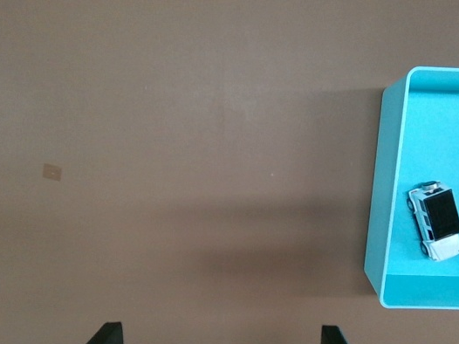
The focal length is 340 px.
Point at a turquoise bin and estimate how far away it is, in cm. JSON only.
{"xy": [383, 210], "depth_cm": 48.2}
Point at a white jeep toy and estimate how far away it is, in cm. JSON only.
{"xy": [435, 221], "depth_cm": 49.6}
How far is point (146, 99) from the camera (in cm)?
51.5
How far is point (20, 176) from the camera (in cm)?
54.4
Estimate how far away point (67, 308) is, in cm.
59.2
